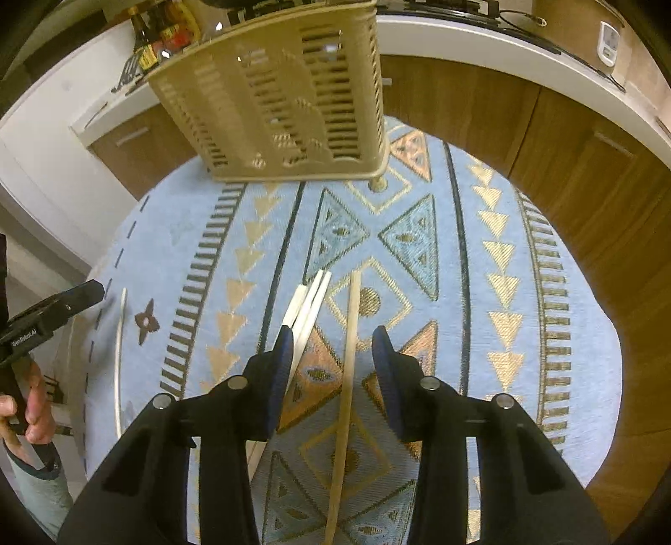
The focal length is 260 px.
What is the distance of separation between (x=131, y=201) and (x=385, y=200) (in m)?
0.824

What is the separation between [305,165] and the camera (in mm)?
209

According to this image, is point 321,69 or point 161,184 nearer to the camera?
point 321,69

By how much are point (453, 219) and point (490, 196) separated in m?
0.047

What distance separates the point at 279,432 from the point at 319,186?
19.6cm

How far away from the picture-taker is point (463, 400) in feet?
0.223

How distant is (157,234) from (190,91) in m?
0.166

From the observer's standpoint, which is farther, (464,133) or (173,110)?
(464,133)

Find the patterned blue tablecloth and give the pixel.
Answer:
(482, 268)

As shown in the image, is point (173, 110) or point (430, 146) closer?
point (173, 110)

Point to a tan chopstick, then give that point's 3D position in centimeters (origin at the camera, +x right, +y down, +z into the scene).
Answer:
[348,377], at (0.9, 6.5, 14.9)

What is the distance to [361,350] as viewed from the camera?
155mm

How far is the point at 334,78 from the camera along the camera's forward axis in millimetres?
129

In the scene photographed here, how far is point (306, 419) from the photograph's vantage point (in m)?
0.142

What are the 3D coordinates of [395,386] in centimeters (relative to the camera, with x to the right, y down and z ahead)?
(2.1, 3.9, 8.0)

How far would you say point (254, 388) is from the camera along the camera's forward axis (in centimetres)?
7.5

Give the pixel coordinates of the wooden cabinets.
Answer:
[545, 138]

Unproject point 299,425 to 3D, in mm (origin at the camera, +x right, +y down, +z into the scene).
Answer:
(-22, 96, 141)

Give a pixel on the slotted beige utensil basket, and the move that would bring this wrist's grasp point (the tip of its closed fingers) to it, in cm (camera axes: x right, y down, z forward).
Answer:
(289, 97), offset (-3.2, -15.7, 1.6)

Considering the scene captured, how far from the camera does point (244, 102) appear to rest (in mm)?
152

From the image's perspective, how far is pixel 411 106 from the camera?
31.6 centimetres
